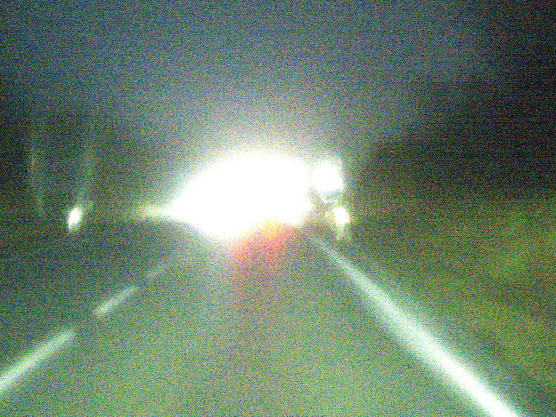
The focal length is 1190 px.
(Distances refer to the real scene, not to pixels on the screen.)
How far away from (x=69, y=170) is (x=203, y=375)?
43525mm

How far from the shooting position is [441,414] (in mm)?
8235

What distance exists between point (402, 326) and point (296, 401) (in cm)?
508

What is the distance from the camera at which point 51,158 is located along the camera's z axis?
51.7 m

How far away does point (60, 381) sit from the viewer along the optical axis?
9561 millimetres

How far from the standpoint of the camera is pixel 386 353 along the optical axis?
36.7ft

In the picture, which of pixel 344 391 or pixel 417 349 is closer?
pixel 344 391

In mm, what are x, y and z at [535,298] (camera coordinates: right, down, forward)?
(4067, 1415, 18841)

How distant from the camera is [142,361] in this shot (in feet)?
35.1

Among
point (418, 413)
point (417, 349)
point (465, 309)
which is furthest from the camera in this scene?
point (465, 309)

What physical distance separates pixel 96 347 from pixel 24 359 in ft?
4.16

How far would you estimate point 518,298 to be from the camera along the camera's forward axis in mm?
18837

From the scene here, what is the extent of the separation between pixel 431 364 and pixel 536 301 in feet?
26.3

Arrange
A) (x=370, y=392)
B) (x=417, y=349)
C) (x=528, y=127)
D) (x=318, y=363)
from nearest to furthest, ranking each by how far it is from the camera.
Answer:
(x=370, y=392), (x=318, y=363), (x=417, y=349), (x=528, y=127)

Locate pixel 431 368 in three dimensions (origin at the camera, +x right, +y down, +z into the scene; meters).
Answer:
(1.35, 1.40, 10.47)

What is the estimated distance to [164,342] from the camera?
455 inches

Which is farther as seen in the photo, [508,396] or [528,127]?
[528,127]

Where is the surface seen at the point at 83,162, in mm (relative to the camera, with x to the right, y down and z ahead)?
(-8449, -1970, 51841)

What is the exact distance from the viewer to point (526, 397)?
8527 millimetres

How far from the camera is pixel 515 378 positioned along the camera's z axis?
33.1ft

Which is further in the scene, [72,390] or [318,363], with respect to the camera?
[318,363]

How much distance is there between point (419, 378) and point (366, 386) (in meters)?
0.48

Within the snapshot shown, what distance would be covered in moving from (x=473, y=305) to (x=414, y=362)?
5951 millimetres
